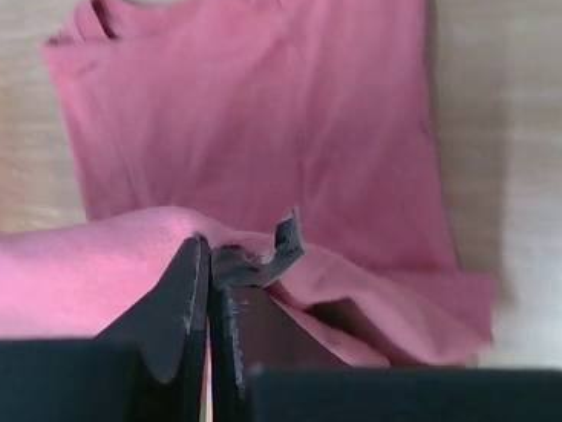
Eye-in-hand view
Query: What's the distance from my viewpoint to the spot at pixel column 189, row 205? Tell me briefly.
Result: Estimated at 36.9 centimetres.
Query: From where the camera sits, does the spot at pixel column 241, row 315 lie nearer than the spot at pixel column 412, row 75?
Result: Yes
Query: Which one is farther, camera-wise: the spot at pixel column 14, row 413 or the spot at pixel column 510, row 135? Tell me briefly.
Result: the spot at pixel column 510, row 135
